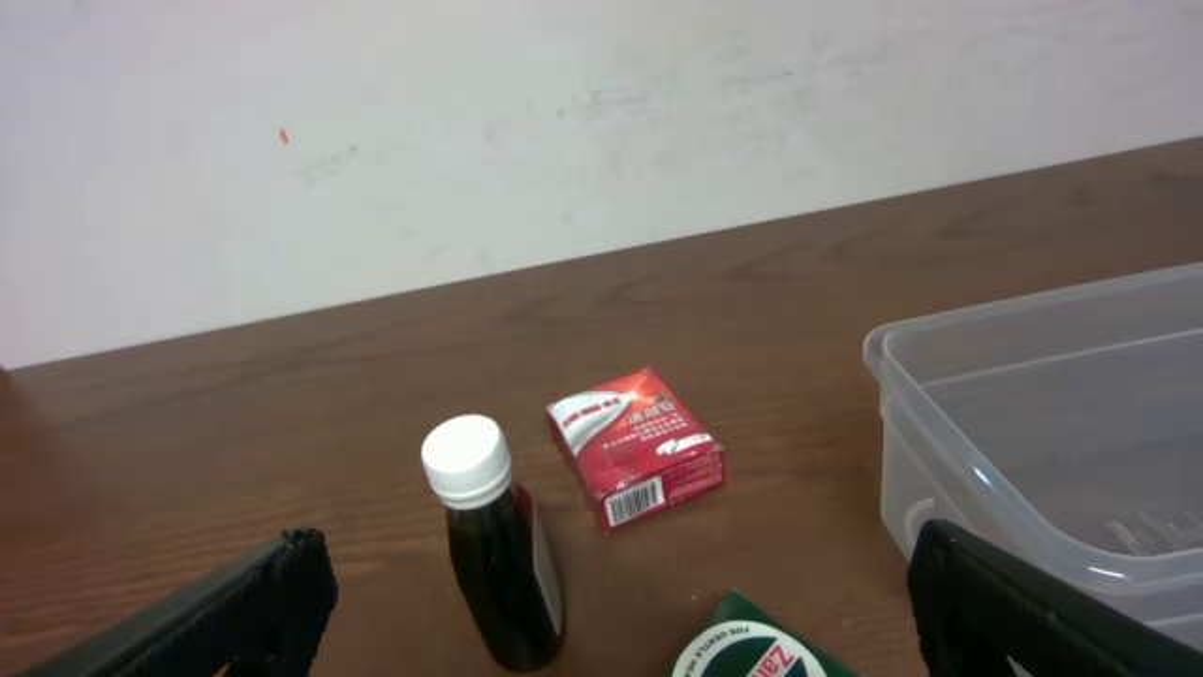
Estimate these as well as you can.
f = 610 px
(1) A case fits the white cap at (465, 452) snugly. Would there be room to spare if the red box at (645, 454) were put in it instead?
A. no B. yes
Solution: A
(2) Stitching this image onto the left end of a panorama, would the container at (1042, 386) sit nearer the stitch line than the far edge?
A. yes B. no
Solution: A
